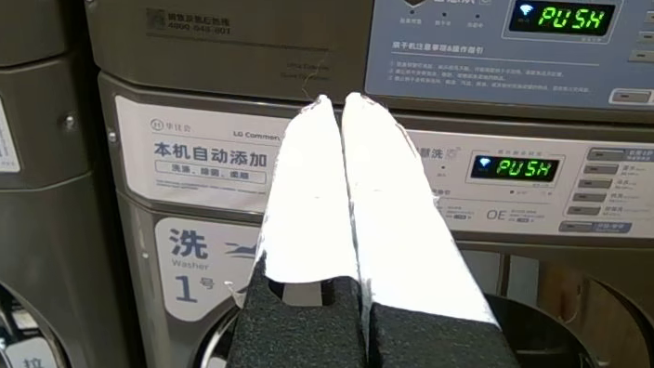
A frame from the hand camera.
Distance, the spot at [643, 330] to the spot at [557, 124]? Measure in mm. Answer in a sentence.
The distance separating the spot at [643, 330] and the spot at [557, 124] is roughly 319 millimeters.
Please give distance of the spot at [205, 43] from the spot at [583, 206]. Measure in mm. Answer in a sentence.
Measured in 3D, the distance from the spot at [205, 43] to the spot at [583, 206] is 347 millimeters.
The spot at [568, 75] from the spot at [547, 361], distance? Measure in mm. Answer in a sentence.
Between the spot at [568, 75] and the spot at [547, 361], the distance is 403 millimeters.
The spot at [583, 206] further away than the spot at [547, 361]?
no
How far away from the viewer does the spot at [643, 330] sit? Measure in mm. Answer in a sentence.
The spot at [643, 330] lies at roughly 675 millimeters from the camera.
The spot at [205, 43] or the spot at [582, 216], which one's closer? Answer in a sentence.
Between the spot at [205, 43] and the spot at [582, 216], the nearer to the camera turns out to be the spot at [205, 43].
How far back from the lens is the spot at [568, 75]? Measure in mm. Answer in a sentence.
In camera coordinates, the spot at [568, 75] has a depth of 452 millimeters.
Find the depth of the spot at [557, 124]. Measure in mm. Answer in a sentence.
The distance from the camera to the spot at [557, 124] is 482 millimeters.
